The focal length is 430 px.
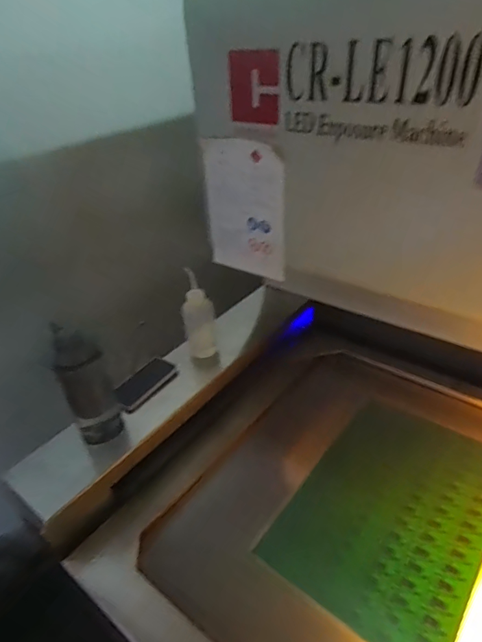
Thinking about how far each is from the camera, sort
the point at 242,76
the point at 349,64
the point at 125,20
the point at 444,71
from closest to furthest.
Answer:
the point at 444,71 → the point at 349,64 → the point at 242,76 → the point at 125,20

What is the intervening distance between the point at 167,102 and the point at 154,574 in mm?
1135

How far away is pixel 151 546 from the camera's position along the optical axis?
740 mm

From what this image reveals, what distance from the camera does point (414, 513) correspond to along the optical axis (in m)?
0.78

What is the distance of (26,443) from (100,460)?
438 mm

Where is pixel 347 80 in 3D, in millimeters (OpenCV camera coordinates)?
(163, -370, 672)

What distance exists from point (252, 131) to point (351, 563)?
31.24 inches

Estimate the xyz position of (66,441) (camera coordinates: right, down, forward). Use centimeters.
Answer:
(-33.4, 23.2, 80.4)

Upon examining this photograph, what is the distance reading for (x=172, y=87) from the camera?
3.879 feet

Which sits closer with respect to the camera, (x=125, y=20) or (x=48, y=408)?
(x=125, y=20)

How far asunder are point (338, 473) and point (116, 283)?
0.85 metres

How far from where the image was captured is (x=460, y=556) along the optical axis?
0.71m

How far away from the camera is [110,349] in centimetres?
141.3

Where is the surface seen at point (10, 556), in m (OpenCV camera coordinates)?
(-0.715, 0.728, 1.286)

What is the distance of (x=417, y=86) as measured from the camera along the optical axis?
620mm

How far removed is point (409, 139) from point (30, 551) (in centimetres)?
150.4

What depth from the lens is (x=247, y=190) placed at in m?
0.90

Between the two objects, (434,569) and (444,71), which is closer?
(444,71)

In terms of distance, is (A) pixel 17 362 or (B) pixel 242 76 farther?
(A) pixel 17 362

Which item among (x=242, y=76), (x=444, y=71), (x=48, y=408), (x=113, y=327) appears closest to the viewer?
(x=444, y=71)

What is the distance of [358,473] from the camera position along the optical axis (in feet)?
2.79

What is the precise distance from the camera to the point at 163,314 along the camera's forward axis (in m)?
1.51

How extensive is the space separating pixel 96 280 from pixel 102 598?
2.696ft
